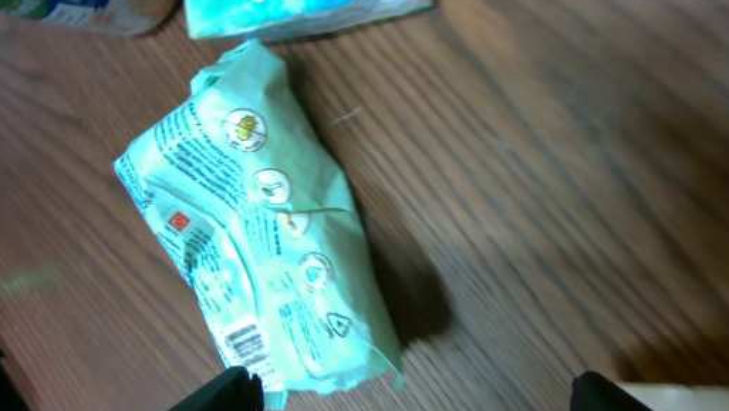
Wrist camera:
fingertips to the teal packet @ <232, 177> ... 3.8 inches
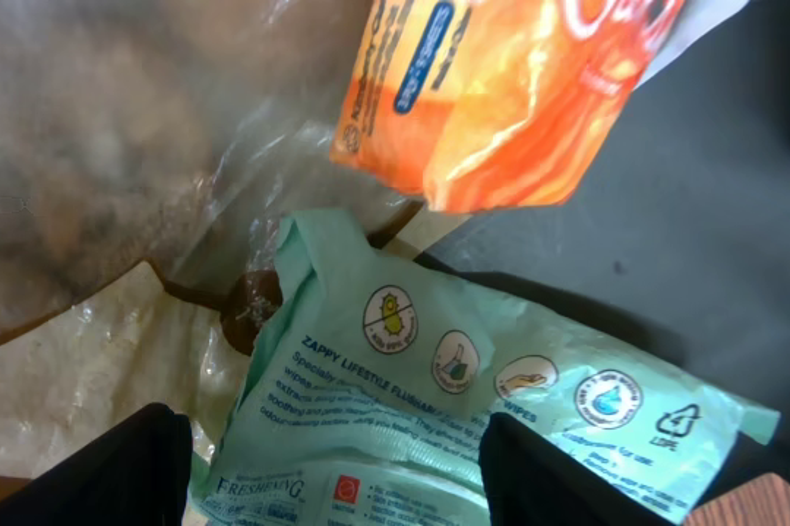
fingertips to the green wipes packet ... 1.0 inches
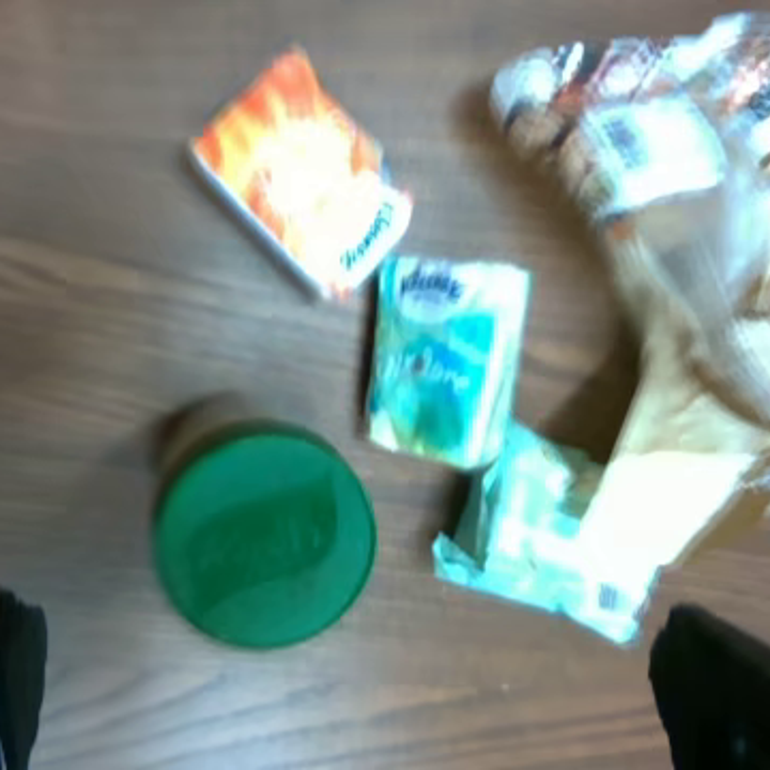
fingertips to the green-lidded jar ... 4.3 inches
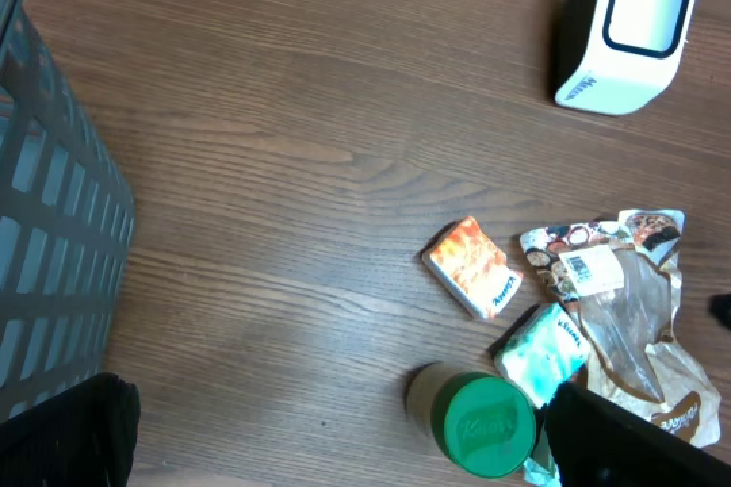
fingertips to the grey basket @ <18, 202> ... 5.4 inches
